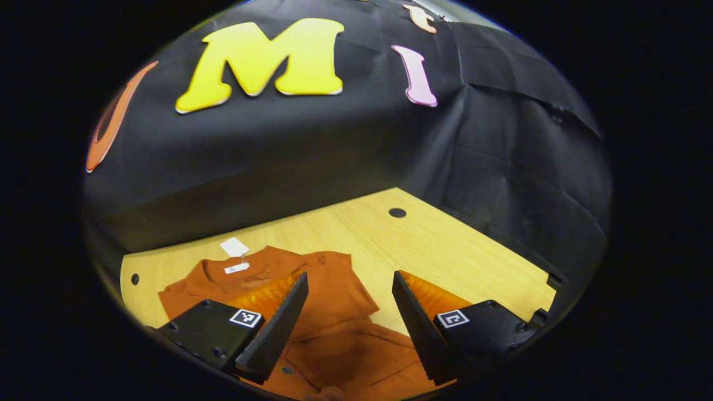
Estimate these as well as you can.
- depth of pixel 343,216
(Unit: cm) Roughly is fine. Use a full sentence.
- From where the picture was taken, pixel 343,216 is about 48 cm away.
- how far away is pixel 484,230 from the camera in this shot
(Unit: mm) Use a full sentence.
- Pixel 484,230 has a depth from the camera of 693 mm.
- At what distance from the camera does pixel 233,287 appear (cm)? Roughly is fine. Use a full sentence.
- Looking through the camera, pixel 233,287 is about 24 cm away.
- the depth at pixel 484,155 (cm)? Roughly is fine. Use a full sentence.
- From where the picture was taken, pixel 484,155 is about 61 cm away.
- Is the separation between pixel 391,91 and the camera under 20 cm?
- No.
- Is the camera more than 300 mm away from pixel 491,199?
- Yes.
